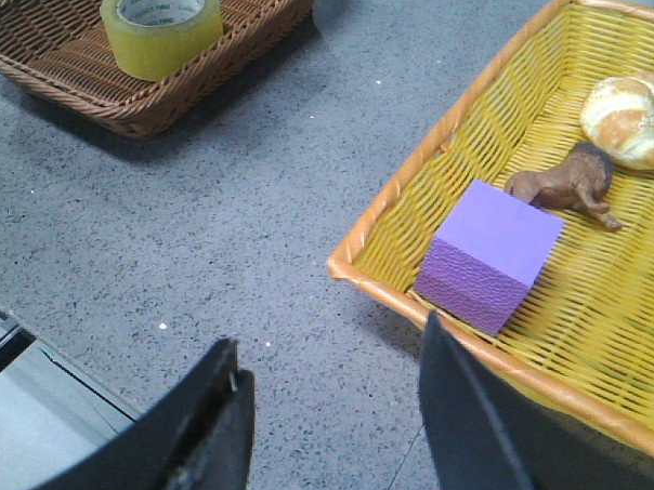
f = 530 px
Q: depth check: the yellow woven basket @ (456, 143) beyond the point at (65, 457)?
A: no
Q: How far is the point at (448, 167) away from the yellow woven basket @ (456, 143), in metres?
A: 0.02 m
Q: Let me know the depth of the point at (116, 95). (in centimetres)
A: 50 cm
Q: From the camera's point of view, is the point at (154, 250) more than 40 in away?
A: no
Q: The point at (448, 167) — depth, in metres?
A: 0.39 m
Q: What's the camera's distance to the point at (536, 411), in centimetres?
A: 8 cm
